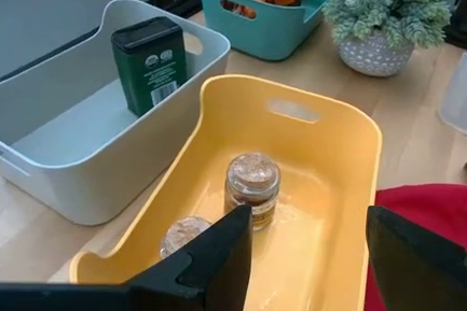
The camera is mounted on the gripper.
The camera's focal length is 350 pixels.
Identify the one nearer the gripper fingertips: the dark tin at x=149, y=64 or the grey bin at x=38, y=115.
dark tin
Estimate how far the yellow bin at x=345, y=180 sits to the left or right of the gripper tips. (Unit: inches)
right 2.2
How far ahead of the fingertips is the yellow bin at x=345, y=180, measured along the gripper's pointing direction, in inches? Number only.
6.9
